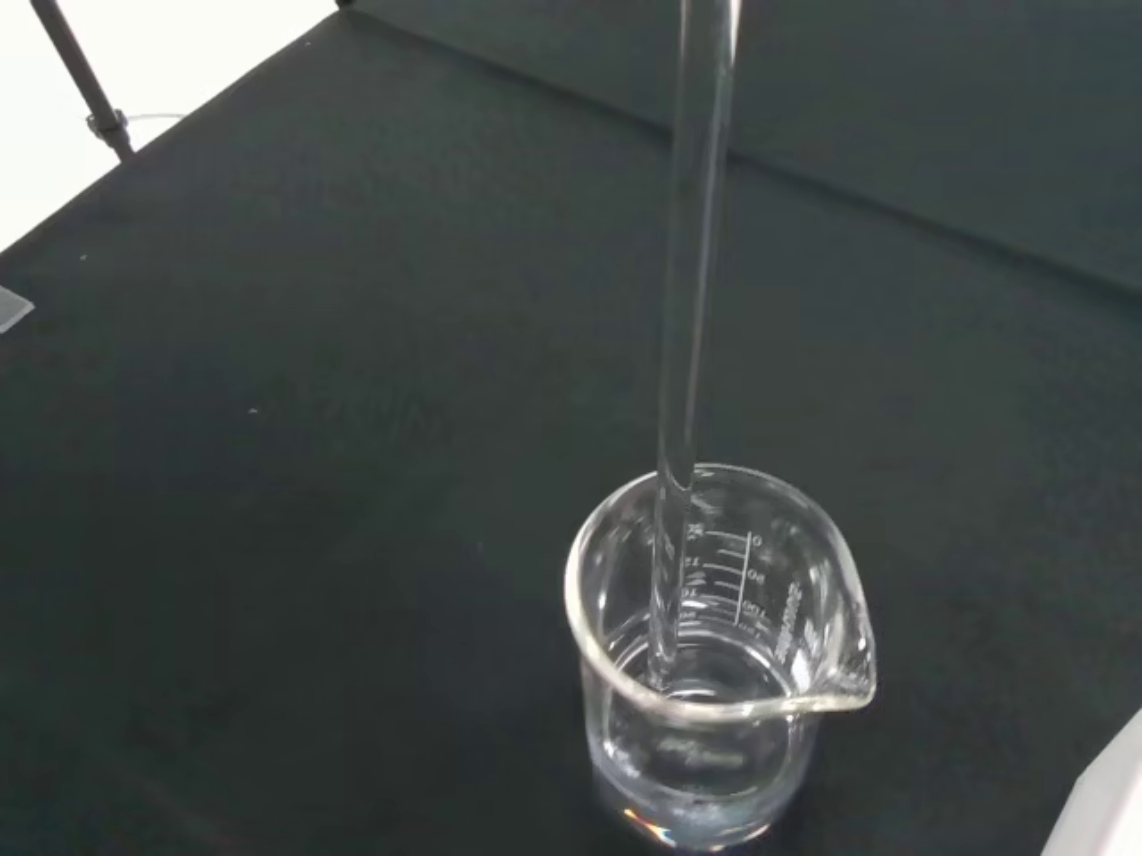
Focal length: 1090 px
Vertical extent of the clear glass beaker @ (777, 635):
0.096 metres.
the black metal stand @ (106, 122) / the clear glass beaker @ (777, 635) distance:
1.008 metres.
